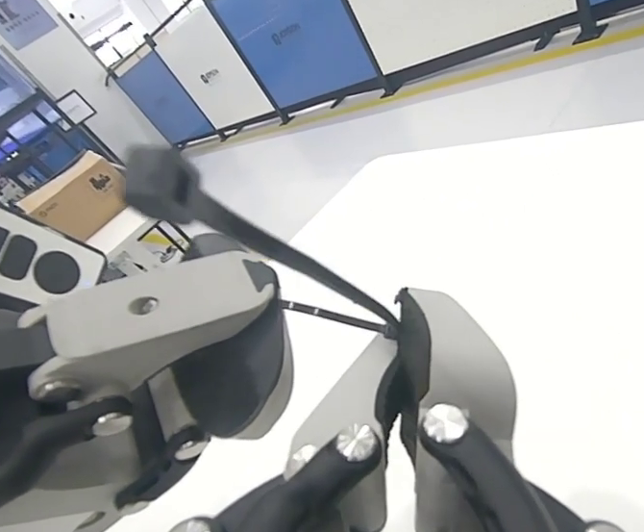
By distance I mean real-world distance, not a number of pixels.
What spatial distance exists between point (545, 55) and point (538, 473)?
94.25 inches

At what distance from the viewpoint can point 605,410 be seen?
0.690ft

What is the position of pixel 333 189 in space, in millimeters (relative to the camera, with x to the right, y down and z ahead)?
(102, -383, 2356)

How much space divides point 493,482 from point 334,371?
1.030 ft

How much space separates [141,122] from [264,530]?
5.700 meters

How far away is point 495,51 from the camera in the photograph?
2421 mm

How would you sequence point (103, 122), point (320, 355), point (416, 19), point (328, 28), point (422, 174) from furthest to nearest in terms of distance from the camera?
point (103, 122) > point (328, 28) > point (416, 19) > point (422, 174) > point (320, 355)

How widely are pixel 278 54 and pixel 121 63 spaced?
2171 mm

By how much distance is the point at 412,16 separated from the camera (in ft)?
8.600

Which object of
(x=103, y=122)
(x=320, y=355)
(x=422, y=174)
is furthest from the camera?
(x=103, y=122)

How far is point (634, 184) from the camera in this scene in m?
0.321

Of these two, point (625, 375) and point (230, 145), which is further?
point (230, 145)

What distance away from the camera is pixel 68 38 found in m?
5.055

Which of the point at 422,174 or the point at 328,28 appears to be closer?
the point at 422,174

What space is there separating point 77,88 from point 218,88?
1658 mm

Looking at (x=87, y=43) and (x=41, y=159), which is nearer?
(x=41, y=159)

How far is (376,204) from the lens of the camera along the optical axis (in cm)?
57.1

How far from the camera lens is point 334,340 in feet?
1.341

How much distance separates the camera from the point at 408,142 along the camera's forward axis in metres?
2.254

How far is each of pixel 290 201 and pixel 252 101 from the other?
6.296 feet

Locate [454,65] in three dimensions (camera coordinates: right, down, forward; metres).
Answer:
(0.823, -1.167, 2.643)

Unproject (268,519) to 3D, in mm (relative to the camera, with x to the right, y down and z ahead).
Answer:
(-8, 43, 71)

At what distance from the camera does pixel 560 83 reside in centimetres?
181.0
